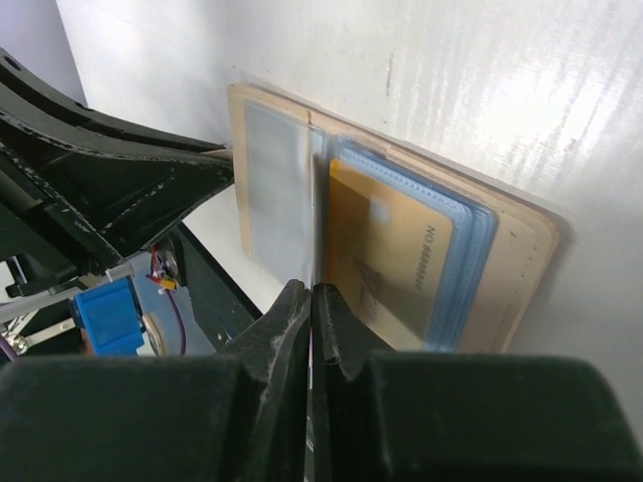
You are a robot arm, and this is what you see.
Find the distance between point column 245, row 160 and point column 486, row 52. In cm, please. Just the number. 13.5
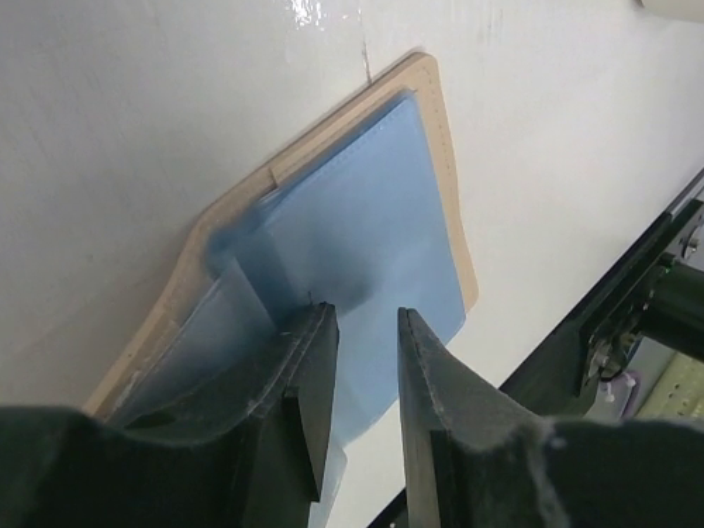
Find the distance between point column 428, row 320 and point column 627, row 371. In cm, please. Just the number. 37.3
